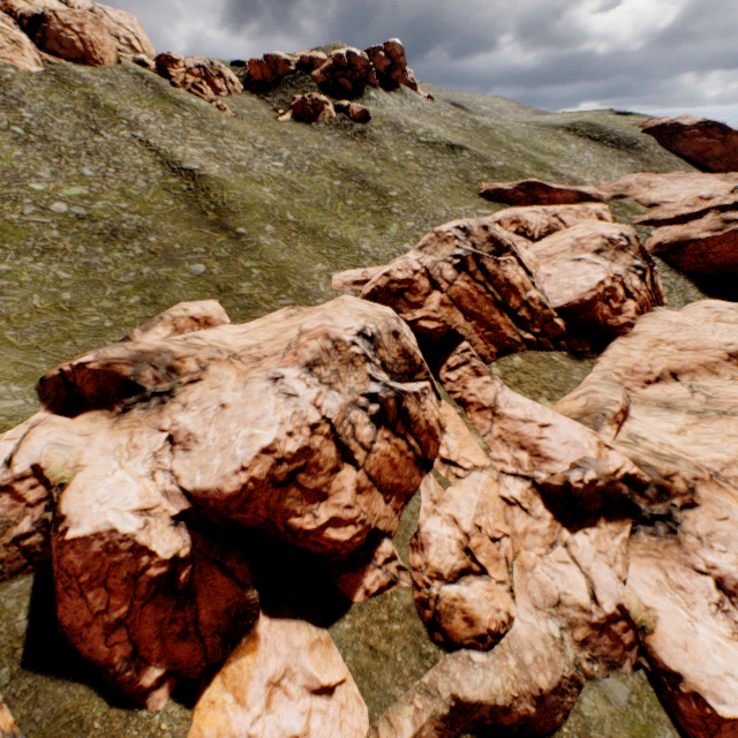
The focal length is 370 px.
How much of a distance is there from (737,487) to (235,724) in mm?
26325

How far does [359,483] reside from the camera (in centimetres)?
1711

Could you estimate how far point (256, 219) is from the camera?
1421 inches

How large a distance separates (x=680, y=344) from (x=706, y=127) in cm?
6927

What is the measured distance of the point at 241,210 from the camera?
3628cm

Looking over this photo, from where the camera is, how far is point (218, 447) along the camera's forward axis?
54.1ft

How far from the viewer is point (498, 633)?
16281 mm

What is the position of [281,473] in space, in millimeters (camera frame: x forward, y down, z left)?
(15297, 4326, 3609)

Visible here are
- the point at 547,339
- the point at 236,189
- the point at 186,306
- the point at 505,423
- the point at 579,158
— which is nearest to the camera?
the point at 505,423

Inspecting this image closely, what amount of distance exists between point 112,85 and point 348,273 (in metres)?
42.0

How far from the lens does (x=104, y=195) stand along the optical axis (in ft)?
111

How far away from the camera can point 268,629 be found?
591 inches

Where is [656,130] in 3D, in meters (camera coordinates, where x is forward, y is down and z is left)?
(72.12, -46.54, -56.23)

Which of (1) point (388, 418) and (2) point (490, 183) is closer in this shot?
(1) point (388, 418)

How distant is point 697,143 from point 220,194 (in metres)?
86.9

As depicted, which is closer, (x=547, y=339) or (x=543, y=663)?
(x=543, y=663)

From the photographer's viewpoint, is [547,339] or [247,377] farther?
[547,339]

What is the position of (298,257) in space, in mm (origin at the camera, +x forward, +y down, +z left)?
(34188, -10310, 6570)

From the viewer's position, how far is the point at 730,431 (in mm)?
22641

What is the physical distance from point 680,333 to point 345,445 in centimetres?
3037

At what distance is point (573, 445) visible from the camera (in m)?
21.8

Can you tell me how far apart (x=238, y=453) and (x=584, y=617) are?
55.5ft

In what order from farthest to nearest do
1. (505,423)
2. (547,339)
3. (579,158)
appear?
(579,158) → (547,339) → (505,423)
